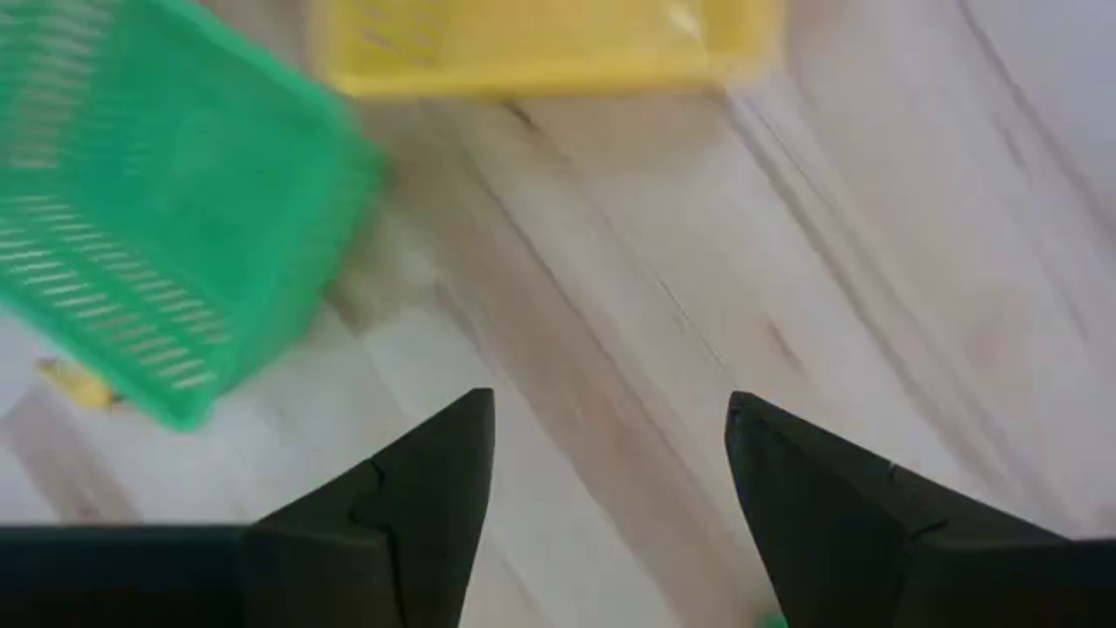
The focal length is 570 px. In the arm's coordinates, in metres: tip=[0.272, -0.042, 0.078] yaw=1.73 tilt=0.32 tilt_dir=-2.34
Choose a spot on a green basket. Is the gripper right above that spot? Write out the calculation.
Green basket: at (192, 164)
Going straight down, the gripper lands at: (640, 343)
Offset right in the image ≈ -0.178 m
Offset up in the image ≈ 0.066 m
Image right, in the arm's axes = (cos(yaw), sin(yaw)) = (cos(1.73), sin(1.73)) = (-0.159, 0.987)
Image up, in the arm's axes = (-sin(yaw), cos(yaw)) = (-0.987, -0.159)
Move = offset right × image right + offset up × image up = -0.178 × (-0.159, 0.987) + 0.066 × (-0.987, -0.159) = (-0.037, -0.186) m
New position = tip + move = (0.272, -0.042) + (-0.037, -0.186) = (0.235, -0.228) m
Length of the move = √((-0.037)² + (-0.186)²) = 0.190 m
Lined up (within 0.02 m)? 0.190 ≥ 0.02, so no
